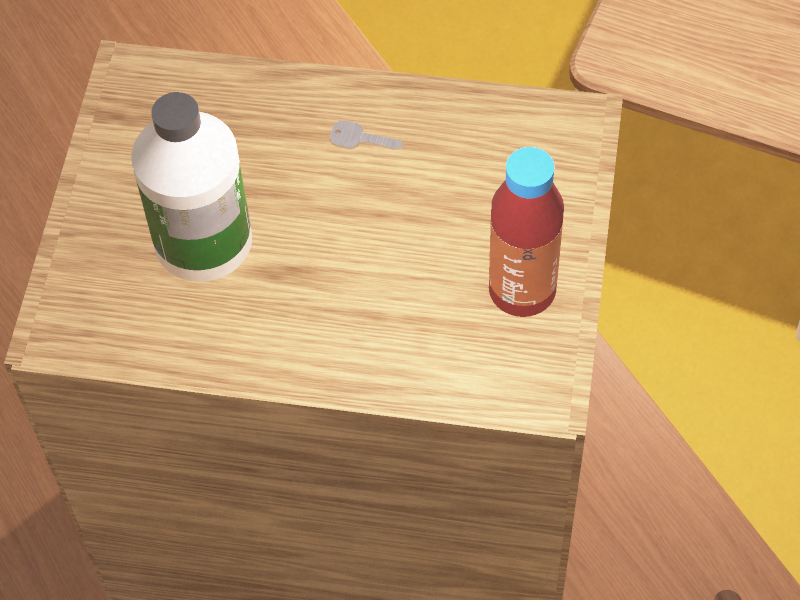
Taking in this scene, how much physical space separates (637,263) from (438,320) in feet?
5.286

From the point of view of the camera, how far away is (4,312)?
1900 mm

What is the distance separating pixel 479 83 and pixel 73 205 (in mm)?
310

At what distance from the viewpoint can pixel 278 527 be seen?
1.389 metres

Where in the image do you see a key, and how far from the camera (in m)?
(357,136), 1.312 m

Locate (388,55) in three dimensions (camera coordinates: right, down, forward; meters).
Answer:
(-0.019, -0.410, 3.030)

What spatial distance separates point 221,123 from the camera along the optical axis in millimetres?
1190

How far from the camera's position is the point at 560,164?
51.13 inches

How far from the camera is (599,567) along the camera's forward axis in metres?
1.736

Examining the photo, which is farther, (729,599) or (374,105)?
(729,599)

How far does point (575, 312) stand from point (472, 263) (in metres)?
0.081

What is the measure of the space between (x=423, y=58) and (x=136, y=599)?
1617 millimetres

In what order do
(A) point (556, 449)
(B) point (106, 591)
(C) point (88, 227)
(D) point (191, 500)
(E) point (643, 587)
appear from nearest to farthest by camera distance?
(A) point (556, 449) → (C) point (88, 227) → (D) point (191, 500) → (B) point (106, 591) → (E) point (643, 587)

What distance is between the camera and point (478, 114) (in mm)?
1323

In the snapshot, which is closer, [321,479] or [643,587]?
[321,479]

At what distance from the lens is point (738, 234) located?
283.0 centimetres

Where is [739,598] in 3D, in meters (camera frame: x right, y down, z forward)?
(0.313, 0.275, 1.667)

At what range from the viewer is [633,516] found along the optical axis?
176.2 cm
